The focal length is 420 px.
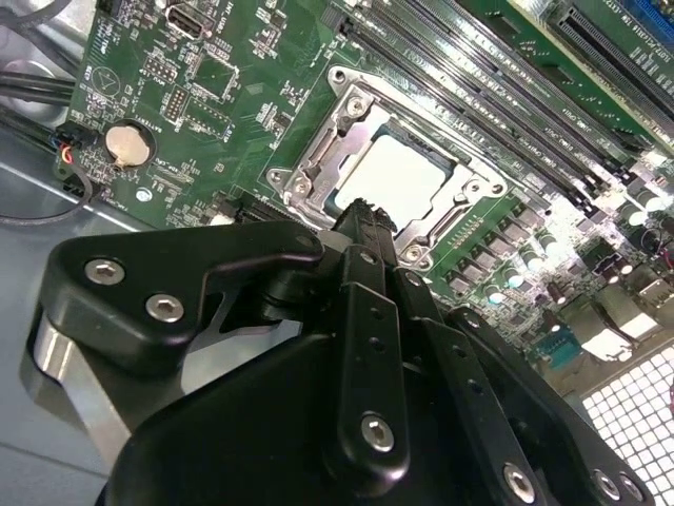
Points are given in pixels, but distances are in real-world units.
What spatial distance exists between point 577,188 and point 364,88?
113 mm

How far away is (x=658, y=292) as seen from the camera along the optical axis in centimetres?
22.0

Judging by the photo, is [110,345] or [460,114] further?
[460,114]

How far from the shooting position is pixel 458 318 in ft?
0.382

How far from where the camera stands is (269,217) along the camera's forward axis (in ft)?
0.711

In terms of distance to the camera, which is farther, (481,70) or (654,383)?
(654,383)

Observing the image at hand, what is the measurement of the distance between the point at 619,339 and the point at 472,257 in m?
0.090

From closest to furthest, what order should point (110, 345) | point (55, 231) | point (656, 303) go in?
point (110, 345) → point (55, 231) → point (656, 303)

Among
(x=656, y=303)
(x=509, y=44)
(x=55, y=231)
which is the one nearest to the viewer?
(x=509, y=44)

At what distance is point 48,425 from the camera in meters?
0.135

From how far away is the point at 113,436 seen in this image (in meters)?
0.063

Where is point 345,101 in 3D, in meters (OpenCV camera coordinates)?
(0.005, -0.064, 0.180)

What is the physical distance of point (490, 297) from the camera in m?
0.235

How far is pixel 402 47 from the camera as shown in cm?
17.0

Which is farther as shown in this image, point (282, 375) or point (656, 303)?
point (656, 303)

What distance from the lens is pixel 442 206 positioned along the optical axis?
0.206 metres

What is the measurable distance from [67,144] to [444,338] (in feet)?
0.590

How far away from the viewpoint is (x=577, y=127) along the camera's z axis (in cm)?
18.5

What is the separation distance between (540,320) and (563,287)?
28 millimetres

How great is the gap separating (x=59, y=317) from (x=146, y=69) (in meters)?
0.148

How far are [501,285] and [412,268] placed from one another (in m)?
0.054

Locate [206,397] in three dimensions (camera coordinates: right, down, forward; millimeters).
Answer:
(-19, 22, 63)

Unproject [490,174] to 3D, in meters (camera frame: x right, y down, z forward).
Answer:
(0.075, -0.037, 0.201)
